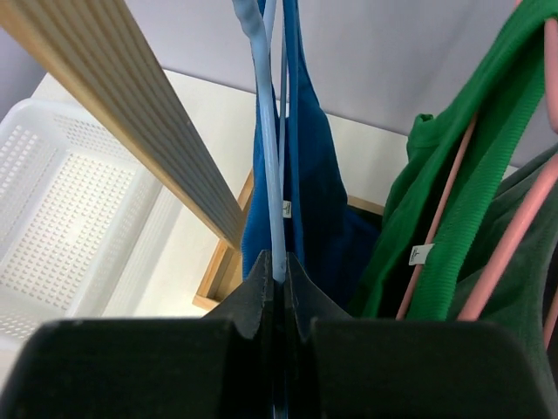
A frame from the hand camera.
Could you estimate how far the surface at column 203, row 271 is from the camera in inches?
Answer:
22.0 inches.
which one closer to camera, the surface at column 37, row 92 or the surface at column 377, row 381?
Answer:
The surface at column 377, row 381.
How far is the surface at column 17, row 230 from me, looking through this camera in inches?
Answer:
23.2 inches.
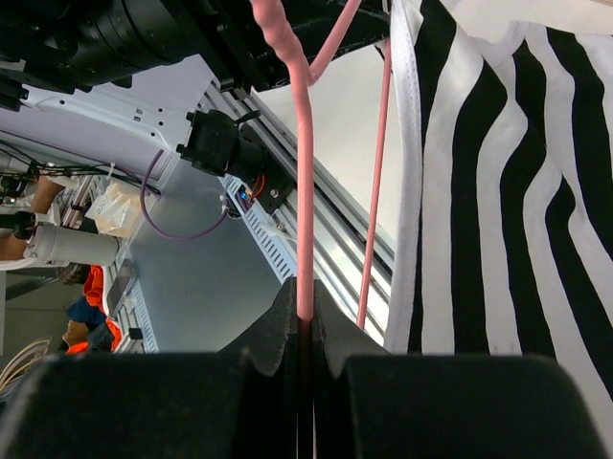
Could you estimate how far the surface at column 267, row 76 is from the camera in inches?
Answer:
8.9 inches.
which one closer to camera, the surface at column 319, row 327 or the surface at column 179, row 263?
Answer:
The surface at column 319, row 327.
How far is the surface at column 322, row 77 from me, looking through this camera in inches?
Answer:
23.2 inches.
